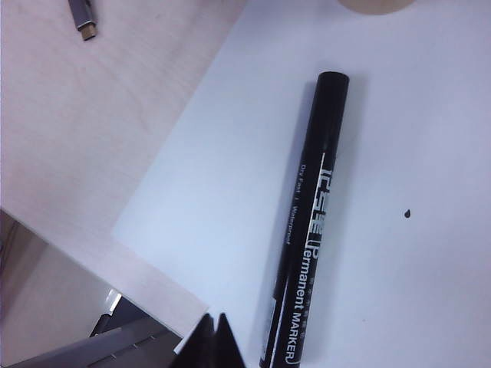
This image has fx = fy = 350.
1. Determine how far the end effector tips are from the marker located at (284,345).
I'd put it at 70 millimeters.
